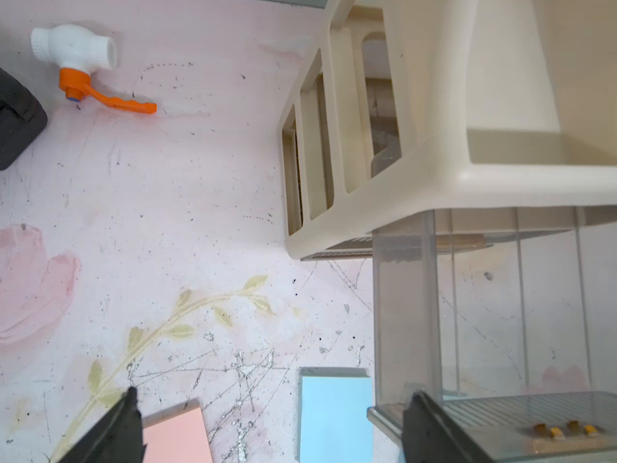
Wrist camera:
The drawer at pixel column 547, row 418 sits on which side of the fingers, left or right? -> Right.
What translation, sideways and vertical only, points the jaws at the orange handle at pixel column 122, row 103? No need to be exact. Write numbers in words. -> Left six inches, then up two inches.
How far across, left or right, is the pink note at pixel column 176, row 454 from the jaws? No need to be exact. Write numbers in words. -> Left three inches.
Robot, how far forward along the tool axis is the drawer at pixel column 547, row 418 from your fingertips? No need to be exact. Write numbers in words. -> Two inches.
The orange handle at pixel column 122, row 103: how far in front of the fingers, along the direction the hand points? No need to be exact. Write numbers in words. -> Twelve inches.
